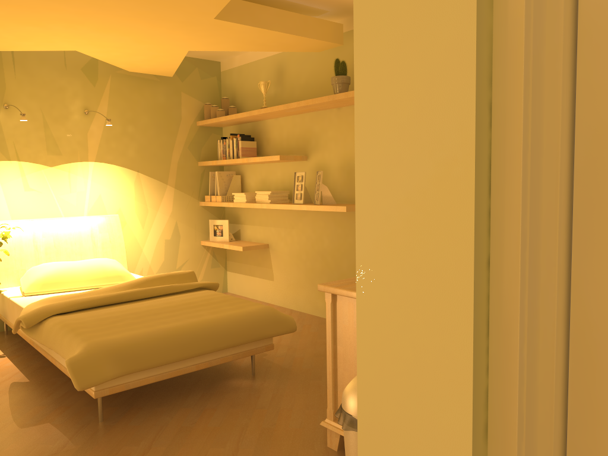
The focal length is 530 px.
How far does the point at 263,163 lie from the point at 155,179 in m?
1.04

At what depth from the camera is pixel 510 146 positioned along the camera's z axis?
109 cm

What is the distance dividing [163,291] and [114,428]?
1.07 metres

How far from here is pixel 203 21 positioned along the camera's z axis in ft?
10.6

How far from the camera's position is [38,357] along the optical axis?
357 centimetres

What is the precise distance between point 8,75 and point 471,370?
4334 millimetres

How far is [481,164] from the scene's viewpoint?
110 cm

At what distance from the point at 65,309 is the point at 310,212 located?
2157 millimetres

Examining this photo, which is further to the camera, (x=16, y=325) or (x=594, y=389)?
(x=16, y=325)

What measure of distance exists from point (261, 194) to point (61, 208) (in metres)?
1.70

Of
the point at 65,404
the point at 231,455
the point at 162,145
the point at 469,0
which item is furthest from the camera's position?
the point at 162,145

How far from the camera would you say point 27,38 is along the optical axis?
3.55 metres

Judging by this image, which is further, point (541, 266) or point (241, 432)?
point (241, 432)

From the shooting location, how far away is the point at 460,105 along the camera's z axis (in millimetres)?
1101

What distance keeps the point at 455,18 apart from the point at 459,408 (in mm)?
835

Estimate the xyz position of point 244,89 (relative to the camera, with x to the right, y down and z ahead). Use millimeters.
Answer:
(-581, -1350, 5126)

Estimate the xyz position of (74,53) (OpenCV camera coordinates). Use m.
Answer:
(-1.95, -1.49, 4.48)

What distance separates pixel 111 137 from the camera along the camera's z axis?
15.5 feet

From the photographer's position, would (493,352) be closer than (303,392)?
Yes

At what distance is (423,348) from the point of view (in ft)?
3.99

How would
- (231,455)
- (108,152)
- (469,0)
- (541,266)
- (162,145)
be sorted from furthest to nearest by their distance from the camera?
(162,145)
(108,152)
(231,455)
(541,266)
(469,0)

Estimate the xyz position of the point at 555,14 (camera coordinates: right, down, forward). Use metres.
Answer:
(0.52, -0.44, 1.08)

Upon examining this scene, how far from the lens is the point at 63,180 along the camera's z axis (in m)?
4.48
